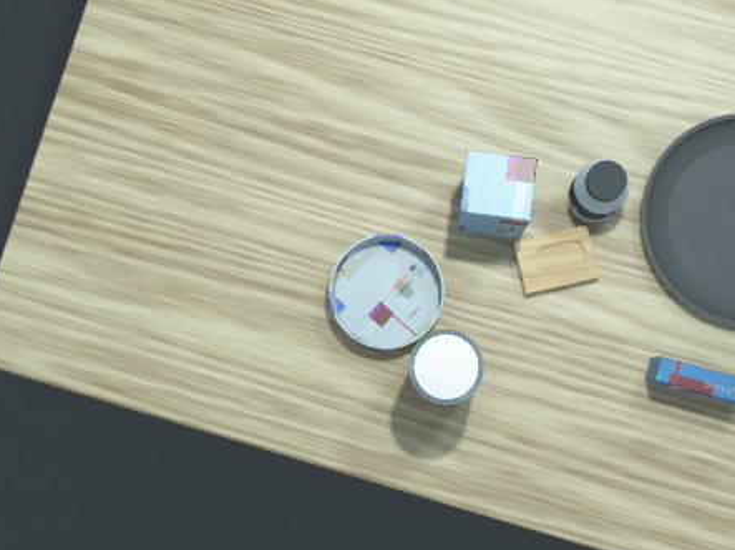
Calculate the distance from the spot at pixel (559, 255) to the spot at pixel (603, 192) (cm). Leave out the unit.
9

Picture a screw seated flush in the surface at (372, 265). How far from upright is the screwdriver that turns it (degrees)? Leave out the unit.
0

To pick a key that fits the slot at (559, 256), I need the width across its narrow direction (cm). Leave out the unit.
2

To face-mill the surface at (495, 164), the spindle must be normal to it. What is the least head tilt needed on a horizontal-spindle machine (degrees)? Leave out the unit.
90

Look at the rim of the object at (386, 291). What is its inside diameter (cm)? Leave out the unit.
9

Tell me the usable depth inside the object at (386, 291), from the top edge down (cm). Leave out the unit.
3

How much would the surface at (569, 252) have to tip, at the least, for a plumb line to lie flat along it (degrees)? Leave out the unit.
89

